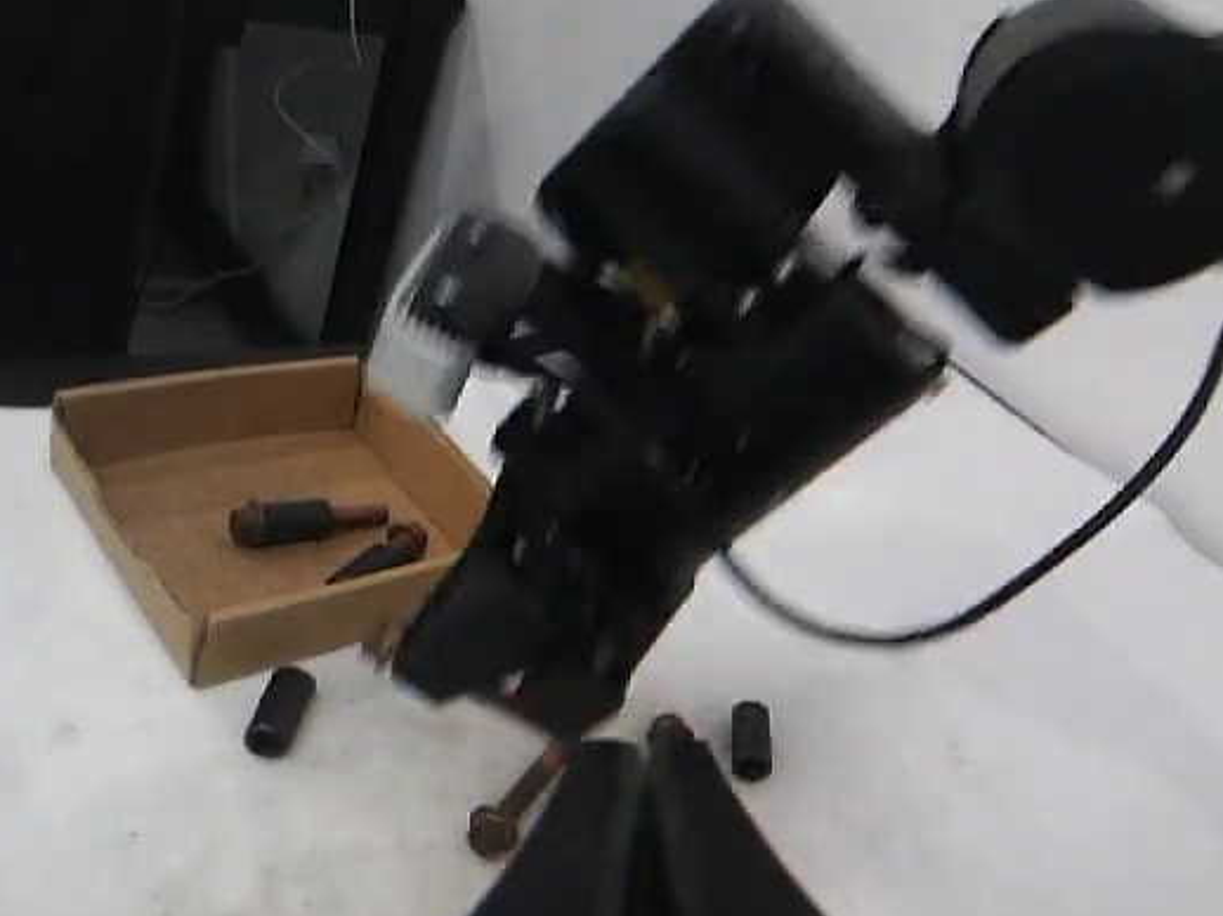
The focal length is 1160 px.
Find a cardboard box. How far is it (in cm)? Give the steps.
Position in the image: (154, 454)
Edges: (104, 547), (460, 454)
Size in pixels = sqrt((460 - 104)^2 + (547 - 454)^2) = 368 px
Physical size ≈ 16.6 cm
Depth = focal length * physical size / size in pixels = 1160 * 16.6 / 368 = 52.3 cm
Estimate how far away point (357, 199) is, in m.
1.622
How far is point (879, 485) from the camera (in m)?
0.758
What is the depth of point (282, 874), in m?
0.396
